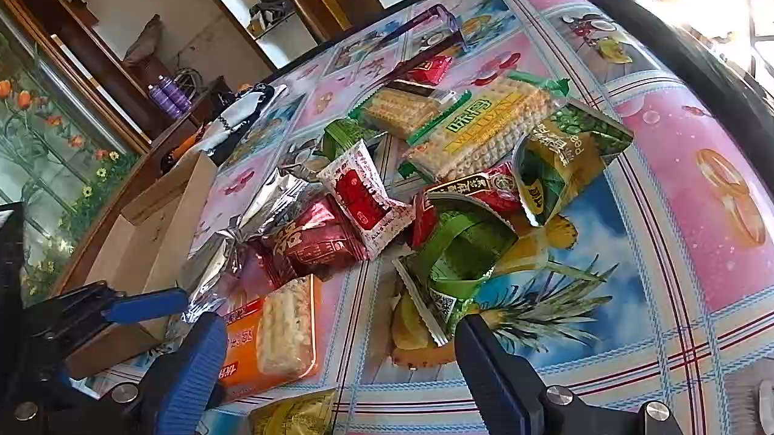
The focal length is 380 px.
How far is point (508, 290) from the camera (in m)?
0.147
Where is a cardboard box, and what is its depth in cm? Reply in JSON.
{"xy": [143, 254], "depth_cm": 45.7}
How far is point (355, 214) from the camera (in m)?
0.217
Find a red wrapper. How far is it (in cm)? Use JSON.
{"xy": [319, 244], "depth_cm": 21.4}
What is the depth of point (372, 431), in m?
0.140
